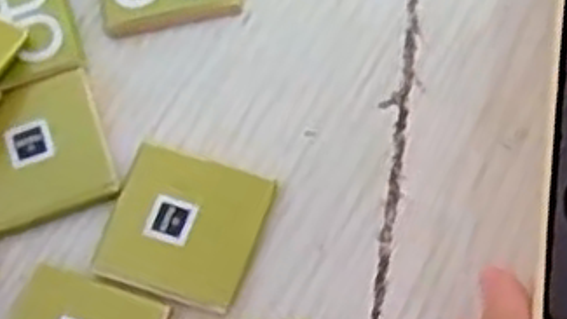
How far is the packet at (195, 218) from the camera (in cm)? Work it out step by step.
Edges: (113, 207), (253, 253)
Actual size ≈ 3.7 cm
Size in the image = √((253 − 113)² + (253 − 207)²) = 147 px
Focal length ≈ 1040 px
Depth = focal length × actual size ÷ size in the image = 1040 × 3.7 ÷ 147 = 26.2 cm
